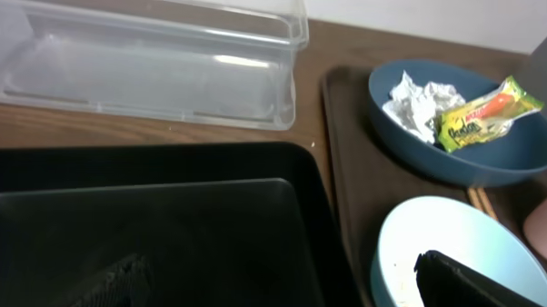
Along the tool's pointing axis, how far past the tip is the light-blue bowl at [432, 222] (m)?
Around 0.121 m.
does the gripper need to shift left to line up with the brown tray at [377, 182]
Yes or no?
No.
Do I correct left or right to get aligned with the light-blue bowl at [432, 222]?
Right.
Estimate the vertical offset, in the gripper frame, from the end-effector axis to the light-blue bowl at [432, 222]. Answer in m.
Down: 0.075 m.
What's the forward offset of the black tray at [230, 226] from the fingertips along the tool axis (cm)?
Around 12.6 cm.
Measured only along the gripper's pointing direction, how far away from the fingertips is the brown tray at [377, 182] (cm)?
Around 19.2 cm.
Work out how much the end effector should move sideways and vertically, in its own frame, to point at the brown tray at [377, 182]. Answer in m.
Right: 0.098 m; down: 0.078 m.
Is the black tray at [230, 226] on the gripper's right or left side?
Left.
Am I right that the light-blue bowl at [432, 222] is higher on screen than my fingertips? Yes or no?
Yes.
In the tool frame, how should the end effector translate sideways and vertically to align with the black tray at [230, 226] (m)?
Left: 0.042 m; down: 0.082 m.
